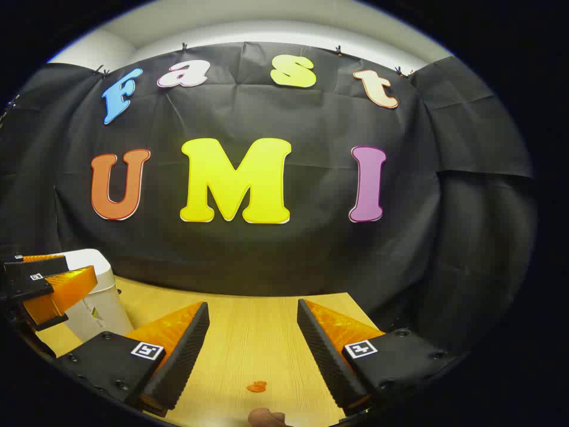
range to the spot at pixel (361, 312) ... 57.8 cm
farther target (the spot at pixel (276, 334), the spot at pixel (300, 213)) ... The spot at pixel (300, 213)
camera range to the spot at pixel (317, 116) ... 61.6 cm
sensor-to-spot at pixel (383, 197) distance ... 66.7 cm
the spot at pixel (152, 100) z-depth ... 49.3 cm
